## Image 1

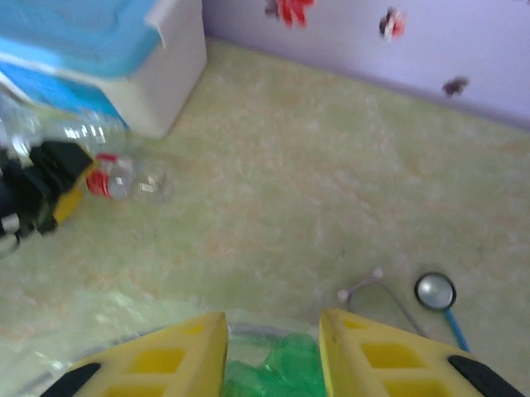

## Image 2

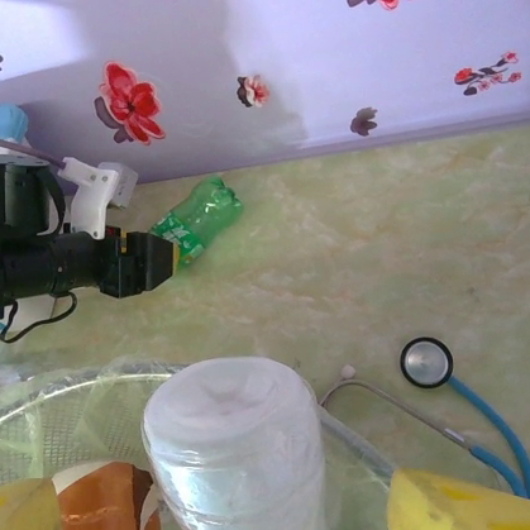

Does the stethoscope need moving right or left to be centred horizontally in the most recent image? left
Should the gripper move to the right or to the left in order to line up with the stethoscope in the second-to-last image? right
